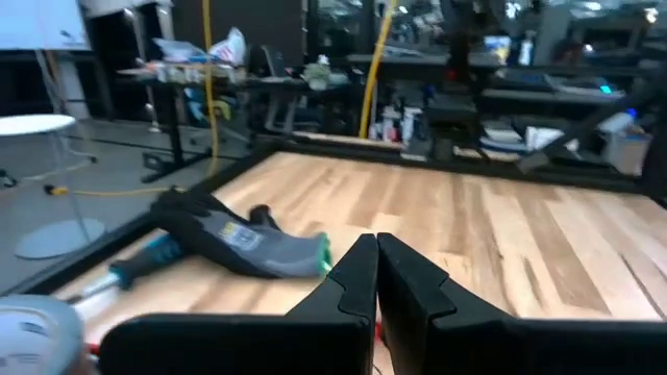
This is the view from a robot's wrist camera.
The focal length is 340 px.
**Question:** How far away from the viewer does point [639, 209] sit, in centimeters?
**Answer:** 55 centimeters.

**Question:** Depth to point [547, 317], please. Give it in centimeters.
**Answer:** 33 centimeters.

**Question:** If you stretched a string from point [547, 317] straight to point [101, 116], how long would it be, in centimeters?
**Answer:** 530 centimeters.

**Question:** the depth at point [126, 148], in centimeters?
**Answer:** 353 centimeters.

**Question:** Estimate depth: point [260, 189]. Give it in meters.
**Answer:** 0.60 meters.

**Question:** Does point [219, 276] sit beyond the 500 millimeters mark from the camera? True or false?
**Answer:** False.

